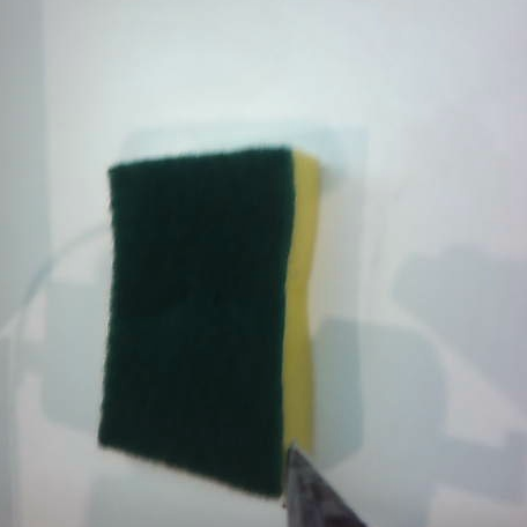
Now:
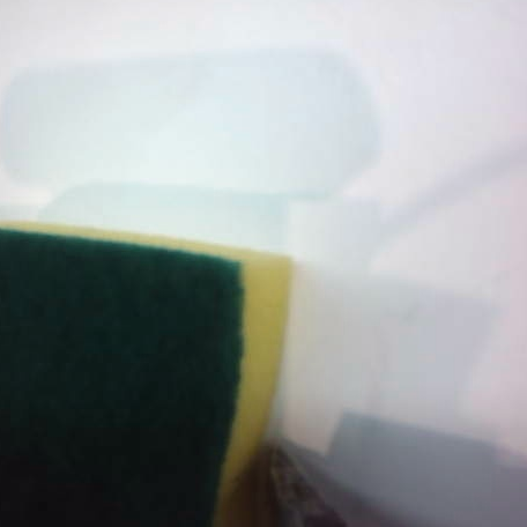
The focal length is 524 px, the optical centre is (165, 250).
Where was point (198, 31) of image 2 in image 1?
[290, 47]
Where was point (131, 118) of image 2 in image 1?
[246, 99]
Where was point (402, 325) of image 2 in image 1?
[408, 207]
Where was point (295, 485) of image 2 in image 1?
on the gripper
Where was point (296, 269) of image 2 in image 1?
[347, 181]
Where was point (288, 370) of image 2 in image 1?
[341, 241]
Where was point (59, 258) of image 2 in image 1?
[212, 170]
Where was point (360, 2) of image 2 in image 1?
[386, 29]
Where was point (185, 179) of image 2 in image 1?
[280, 134]
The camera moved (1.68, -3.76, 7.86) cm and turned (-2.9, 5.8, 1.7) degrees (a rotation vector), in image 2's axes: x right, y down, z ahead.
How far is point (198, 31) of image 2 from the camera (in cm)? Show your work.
In image 1: (290, 47)
Lens distortion: small
Corrected for the turn = (290, 47) rotated by (2.9, -5.8, -1.7) degrees = (231, 17)
Disparity in x = 231 - 198 = 33 px
Pixels from centre = 231 - 165 = 66 px
Depth = (focal length * move right - pixels from centre * move ahead) / disparity = (524 * 1.68 - 66 * 7.86) / 33 = (880.32 - 518.76) / 33 = 361.56 / 33 = 11.0 cm
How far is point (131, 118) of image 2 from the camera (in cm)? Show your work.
In image 1: (246, 99)
Lens distortion: small
Corrected for the turn = (246, 99) rotated by (2.9, -5.8, -1.7) degrees = (188, 70)
Disparity in x = 188 - 131 = 57 px
Pixels from centre = 188 - 165 = 23 px
Depth = (focal length * move right - pixels from centre * move ahead) / disparity = (524 * 1.68 - 23 * 7.86) / 57 = (880.32 - 180.78) / 57 = 699.54 / 57 = 12.3 cm
